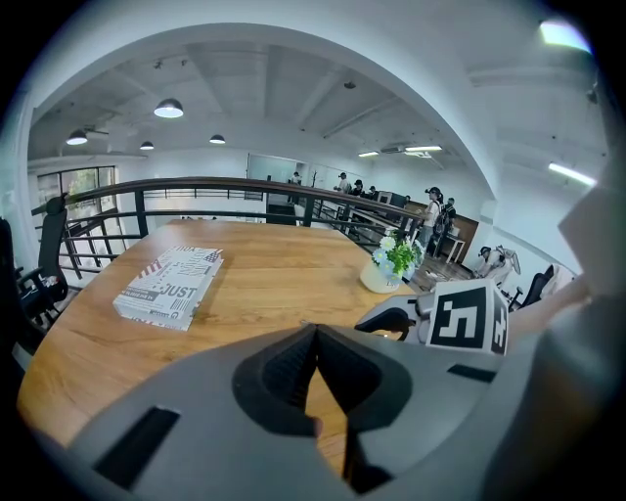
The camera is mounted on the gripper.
The nearer to the camera, of point (393, 260) and point (236, 269), is point (393, 260).
Looking through the camera, point (203, 133) is about 352.9 cm away.
The distance separating point (290, 295) and point (393, 260) is roughly 25.4 cm.
The depth of point (400, 142) is 352.7 cm.
Point (394, 125) lies at roughly 298.2 cm from the camera.
Point (376, 264) lies at roughly 35.3 cm from the camera.
